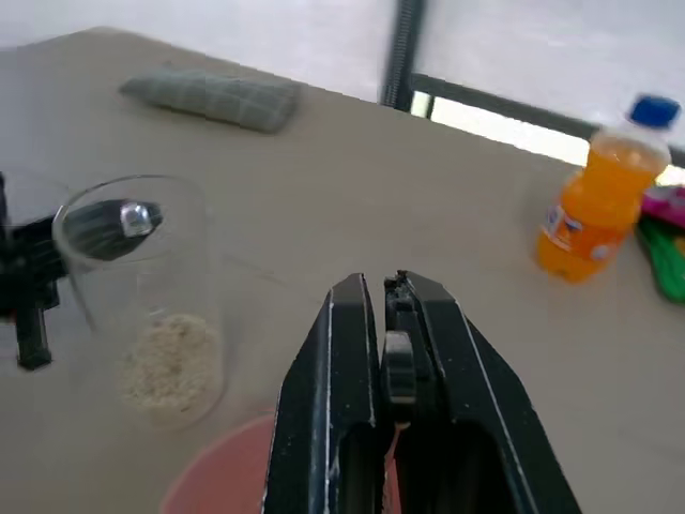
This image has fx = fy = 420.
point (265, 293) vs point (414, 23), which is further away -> point (414, 23)
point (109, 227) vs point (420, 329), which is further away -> point (109, 227)
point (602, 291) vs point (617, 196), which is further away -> point (602, 291)
